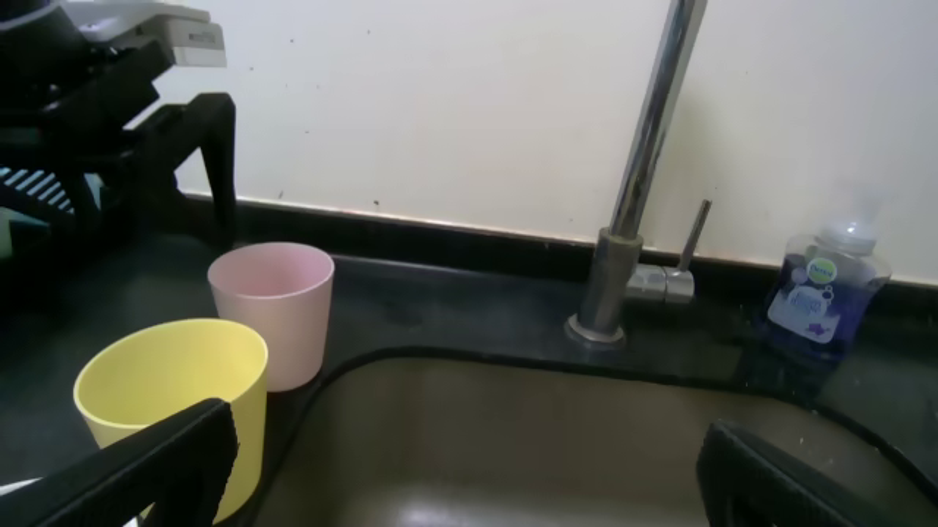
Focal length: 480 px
For the fingertips to be even with the yellow cup at pixel (186, 360), the arm must advance 13 cm.
Laterally, the yellow cup at pixel (186, 360) lies away from the gripper tips by 15 cm left.
Measured against the claw, the pink cup at pixel (271, 277) lies left.
The remaining forward travel before the fingers are even with the pink cup at pixel (271, 277) is 23 cm.
